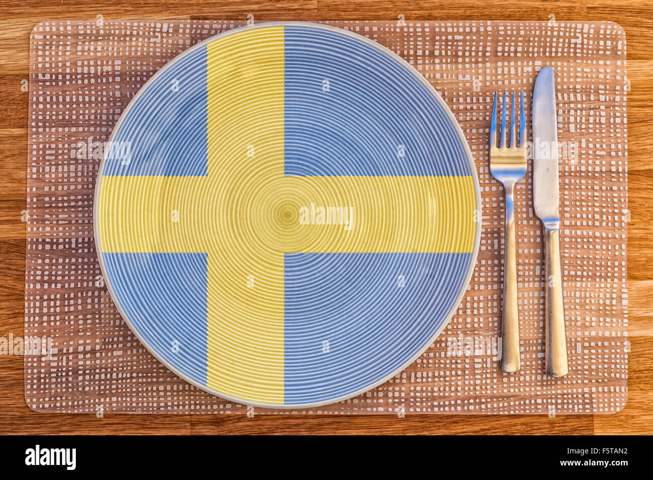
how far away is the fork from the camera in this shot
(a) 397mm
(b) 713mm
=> (a) 397mm
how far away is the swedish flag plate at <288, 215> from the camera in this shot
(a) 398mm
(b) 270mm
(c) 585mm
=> (a) 398mm
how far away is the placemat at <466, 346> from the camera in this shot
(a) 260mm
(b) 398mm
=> (b) 398mm
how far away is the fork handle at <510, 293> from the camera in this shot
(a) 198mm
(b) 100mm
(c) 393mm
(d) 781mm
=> (c) 393mm
